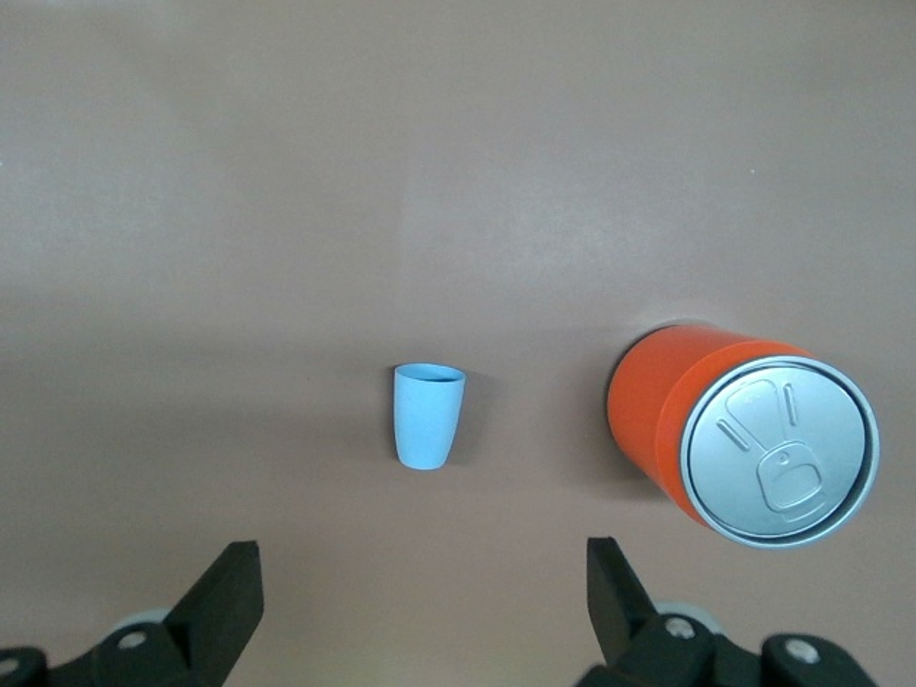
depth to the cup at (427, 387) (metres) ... 0.581
